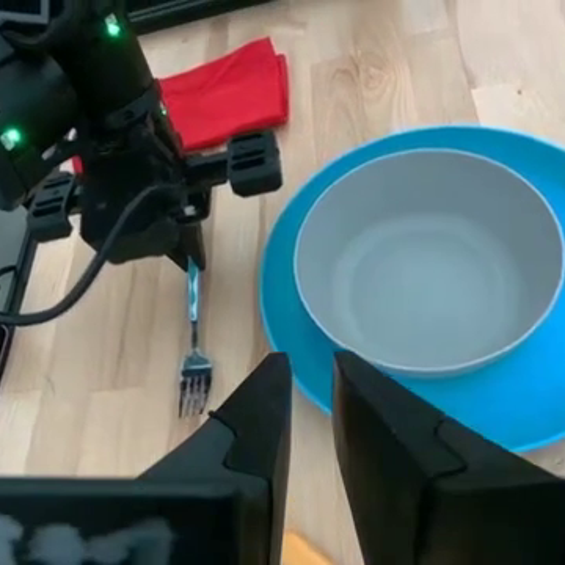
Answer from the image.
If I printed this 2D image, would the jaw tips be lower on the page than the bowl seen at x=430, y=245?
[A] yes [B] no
A
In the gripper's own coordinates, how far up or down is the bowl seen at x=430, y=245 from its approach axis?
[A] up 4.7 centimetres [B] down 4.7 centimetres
B
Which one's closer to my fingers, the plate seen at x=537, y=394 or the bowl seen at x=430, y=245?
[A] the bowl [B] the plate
B
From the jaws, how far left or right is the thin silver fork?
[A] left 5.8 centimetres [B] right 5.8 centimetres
A
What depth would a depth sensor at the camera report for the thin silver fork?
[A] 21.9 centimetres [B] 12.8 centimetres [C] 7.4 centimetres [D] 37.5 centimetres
D
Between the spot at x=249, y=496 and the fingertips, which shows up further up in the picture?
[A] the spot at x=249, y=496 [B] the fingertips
B
